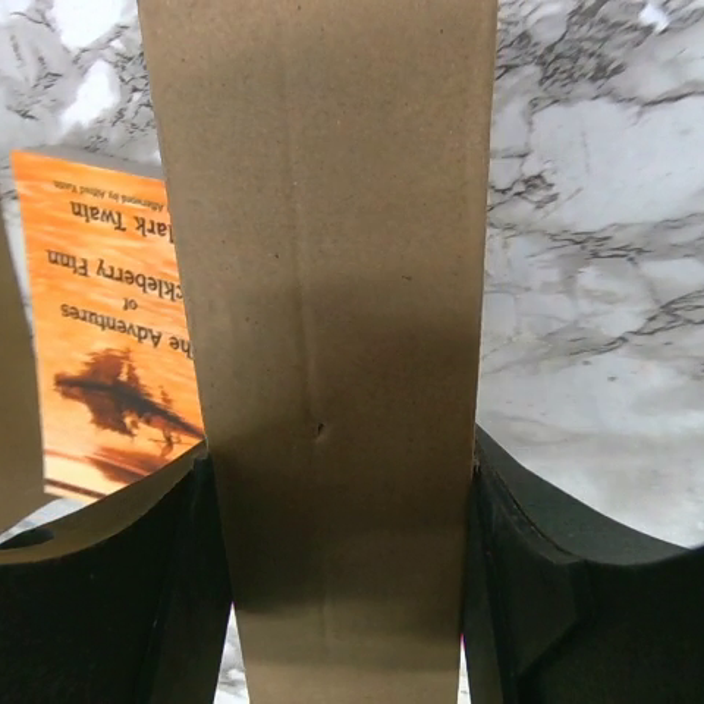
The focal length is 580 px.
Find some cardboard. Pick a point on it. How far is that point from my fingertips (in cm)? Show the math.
Where the fingertips would meet: at (349, 431), depth ~ 14.9 cm
Cardboard: at (324, 123), depth ~ 8.5 cm
Ahead = object depth - fingertip depth = 8.5 - 14.9 = -6.4 cm
Right of the fingertips ~ -0.1 cm
Down from the fingertips ~ -5.4 cm
Straight-line distance = sqrt(ahead**2 + right**2 + down**2) = sqrt((-6.4)**2 + (-0.1)**2 + (-5.4)**2) = 8.4 cm
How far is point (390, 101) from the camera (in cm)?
8.3
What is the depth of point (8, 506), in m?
0.305
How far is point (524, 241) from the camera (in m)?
0.204
